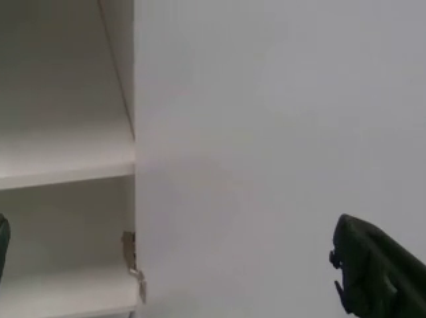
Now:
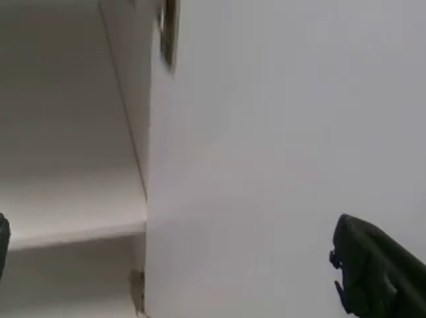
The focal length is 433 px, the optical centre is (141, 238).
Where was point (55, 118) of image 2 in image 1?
[50, 78]
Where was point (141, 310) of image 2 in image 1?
[133, 267]
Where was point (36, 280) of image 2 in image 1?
[32, 249]
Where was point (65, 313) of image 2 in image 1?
[60, 279]
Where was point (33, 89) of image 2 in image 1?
[31, 54]
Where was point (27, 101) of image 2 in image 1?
[24, 64]
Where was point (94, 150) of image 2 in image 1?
[87, 103]
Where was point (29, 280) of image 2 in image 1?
[26, 249]
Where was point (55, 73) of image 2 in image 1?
[51, 41]
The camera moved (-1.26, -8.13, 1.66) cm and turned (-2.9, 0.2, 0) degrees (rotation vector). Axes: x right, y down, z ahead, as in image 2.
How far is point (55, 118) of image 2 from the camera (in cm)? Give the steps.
Match in image 1: (50, 78)
Lens distortion: small
With the camera's turn undone = (50, 78) rotated by (2.9, -0.2, 0) degrees = (47, 52)
Shift in y = 52 - 118 = -66 px
Pixels from centre = 52 - 238 = -186 px
Depth = (focal length · move down - pixels from centre · move ahead) / shift = (433 · (-8.13) - (-186) · 1.66) / (-66) = (-3520.29 - (-308.76)) / (-66) = -3211.53 / (-66) = 48.7 cm
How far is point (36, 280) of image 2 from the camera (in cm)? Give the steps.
Match in image 1: (32, 249)
Lens distortion: small
With the camera's turn undone = (32, 249) rotated by (2.9, -0.2, 0) degrees = (30, 227)
Shift in y = 227 - 280 = -53 px
Pixels from centre = 227 - 238 = -11 px
Depth = (focal length · move down - pixels from centre · move ahead) / shift = (433 · (-8.13) - (-11) · 1.66) / (-53) = (-3520.29 - (-18.26)) / (-53) = -3502.03 / (-53) = 66.1 cm
